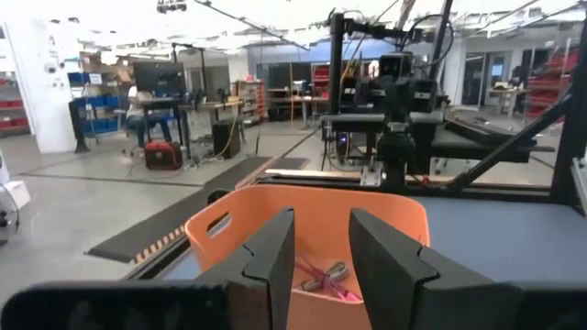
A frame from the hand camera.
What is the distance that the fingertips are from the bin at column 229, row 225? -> roughly 14.1 inches
